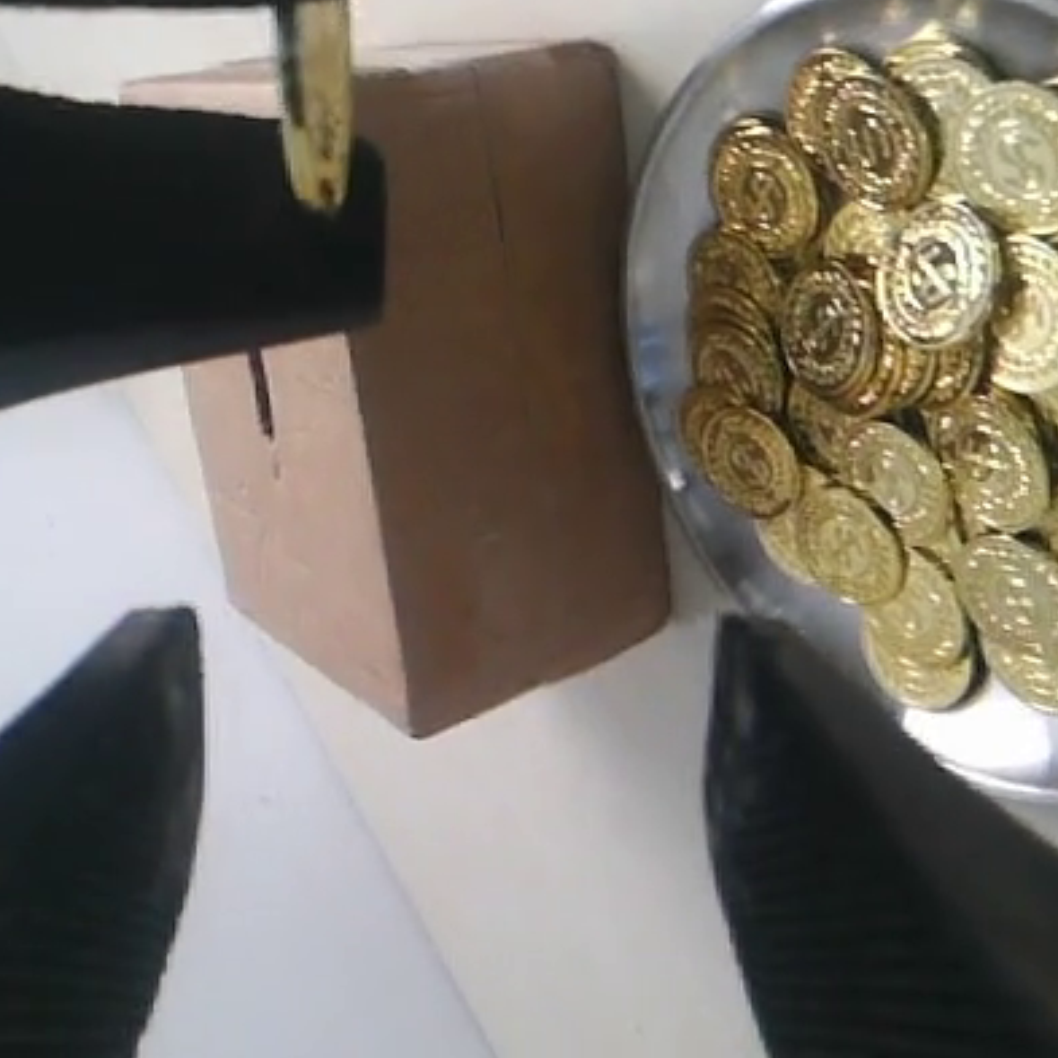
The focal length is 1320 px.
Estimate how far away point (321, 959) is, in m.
0.675
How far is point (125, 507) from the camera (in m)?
0.834
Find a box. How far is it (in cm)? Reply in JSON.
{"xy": [434, 488], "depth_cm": 37.9}
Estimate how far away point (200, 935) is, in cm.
66.7
